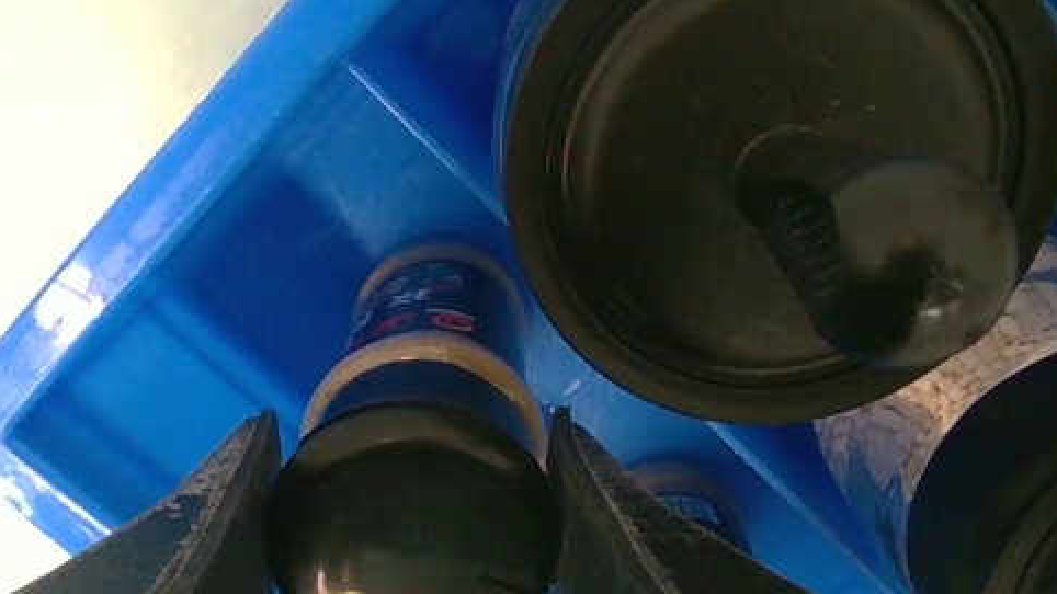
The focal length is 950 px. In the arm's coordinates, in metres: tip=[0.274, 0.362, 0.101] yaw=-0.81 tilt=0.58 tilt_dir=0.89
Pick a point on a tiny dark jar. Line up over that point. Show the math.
Tiny dark jar: at (415, 553)
Spot straight below the gripper: (416, 438)
Error right in the picture ≈ 0.002 m
Error up in the picture ≈ -0.003 m
Picture right, in the arm's axes = (cos(yaw), sin(yaw)) = (cos(-0.81), sin(-0.81)) = (0.689, -0.724)
Picture up, in the arm's axes = (-sin(yaw), cos(yaw)) = (0.724, 0.689)
Move = error right × picture right + error up × picture up = 0.002 × (0.689, -0.724) + (-0.003) × (0.724, 0.689) = (-0.001, -0.004) m
Goal = tip + move = (0.274, 0.362) + (-0.001, -0.004) = (0.273, 0.358) m
Length of the move = √((-0.001)² + (-0.004)²) = 0.004 m
Lined up to begin with (within 0.02 m)? 0.004 < 0.02, so yes
